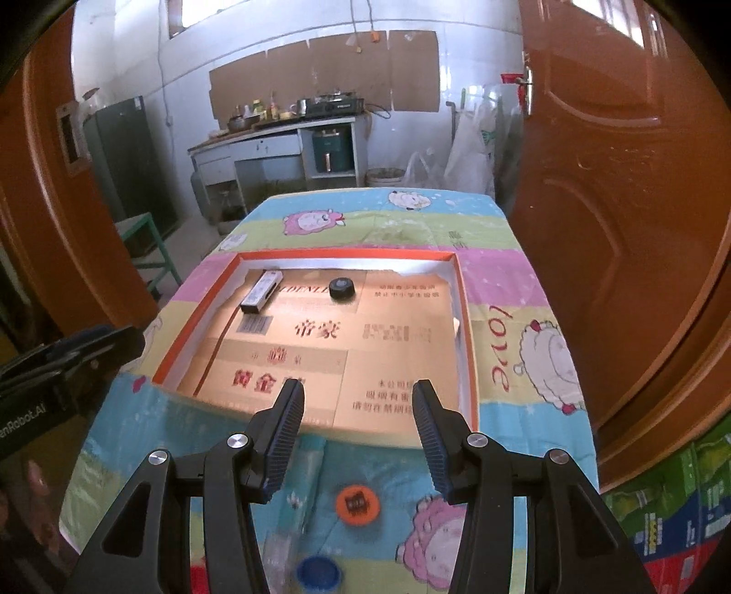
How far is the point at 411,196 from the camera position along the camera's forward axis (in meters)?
0.556

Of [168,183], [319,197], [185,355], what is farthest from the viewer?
[168,183]

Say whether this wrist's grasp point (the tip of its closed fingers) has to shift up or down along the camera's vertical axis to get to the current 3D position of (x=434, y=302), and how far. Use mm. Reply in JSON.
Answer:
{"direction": "up", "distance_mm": 48}

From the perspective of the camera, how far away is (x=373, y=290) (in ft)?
1.085

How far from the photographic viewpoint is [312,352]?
272mm

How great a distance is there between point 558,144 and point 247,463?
89.5cm

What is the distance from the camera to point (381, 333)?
281 mm

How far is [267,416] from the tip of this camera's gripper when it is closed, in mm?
50

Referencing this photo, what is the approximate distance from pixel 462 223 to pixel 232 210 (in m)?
1.973

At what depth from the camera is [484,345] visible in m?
0.266

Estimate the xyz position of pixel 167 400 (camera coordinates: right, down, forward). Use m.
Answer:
(-0.207, 0.093, 0.241)

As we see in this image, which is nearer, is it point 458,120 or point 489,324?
point 489,324

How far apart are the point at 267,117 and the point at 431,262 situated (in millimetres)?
2080

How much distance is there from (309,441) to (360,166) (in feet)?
5.725

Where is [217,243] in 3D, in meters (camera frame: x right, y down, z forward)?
(-1.081, -0.525, 1.905)

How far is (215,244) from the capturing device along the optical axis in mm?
1910

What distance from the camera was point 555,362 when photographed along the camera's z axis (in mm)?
238

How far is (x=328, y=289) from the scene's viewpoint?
344 millimetres

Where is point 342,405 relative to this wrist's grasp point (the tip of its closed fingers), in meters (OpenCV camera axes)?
(-0.016, 0.042, 0.103)

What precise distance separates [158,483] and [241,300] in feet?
1.033

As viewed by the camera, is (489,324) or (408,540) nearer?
(408,540)

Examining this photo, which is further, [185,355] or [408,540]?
[185,355]

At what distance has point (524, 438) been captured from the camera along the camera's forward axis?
0.190m

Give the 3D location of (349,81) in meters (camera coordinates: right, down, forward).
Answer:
(-0.074, -1.631, 1.493)

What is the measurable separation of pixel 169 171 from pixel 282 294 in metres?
2.868

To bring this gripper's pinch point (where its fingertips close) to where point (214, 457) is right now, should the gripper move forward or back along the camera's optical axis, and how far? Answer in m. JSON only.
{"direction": "back", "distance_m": 0.064}

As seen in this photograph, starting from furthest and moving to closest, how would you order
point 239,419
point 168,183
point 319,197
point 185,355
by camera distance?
point 168,183
point 319,197
point 185,355
point 239,419
